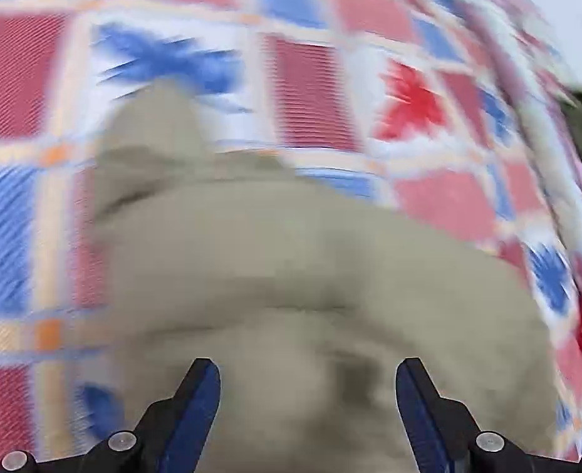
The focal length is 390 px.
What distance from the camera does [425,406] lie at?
0.09 meters

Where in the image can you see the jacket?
(318, 277)

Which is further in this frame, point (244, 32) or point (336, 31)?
point (336, 31)

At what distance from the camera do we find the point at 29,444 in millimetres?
160

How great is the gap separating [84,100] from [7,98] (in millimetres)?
67

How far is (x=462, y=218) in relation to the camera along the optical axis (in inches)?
15.53

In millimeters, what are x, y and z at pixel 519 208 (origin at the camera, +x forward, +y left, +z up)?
(505, -339, 48)

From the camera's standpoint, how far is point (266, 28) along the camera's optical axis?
14.93 inches

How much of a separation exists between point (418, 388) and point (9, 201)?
255mm

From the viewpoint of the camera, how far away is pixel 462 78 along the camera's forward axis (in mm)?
527

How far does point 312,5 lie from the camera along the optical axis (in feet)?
1.42

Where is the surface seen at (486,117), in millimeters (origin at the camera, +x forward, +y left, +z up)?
(525, -298, 189)

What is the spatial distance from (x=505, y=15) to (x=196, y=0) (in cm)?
72.2

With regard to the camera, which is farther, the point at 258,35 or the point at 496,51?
the point at 496,51

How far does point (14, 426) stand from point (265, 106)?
319 millimetres

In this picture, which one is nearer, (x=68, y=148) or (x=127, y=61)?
(x=68, y=148)

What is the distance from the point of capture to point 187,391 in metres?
0.10

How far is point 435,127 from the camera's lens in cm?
43.6
